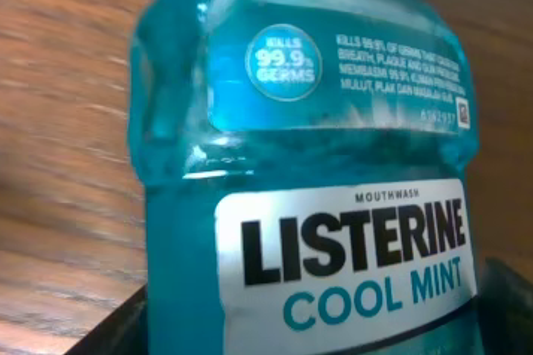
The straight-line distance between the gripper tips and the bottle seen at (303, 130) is 0.05 m.
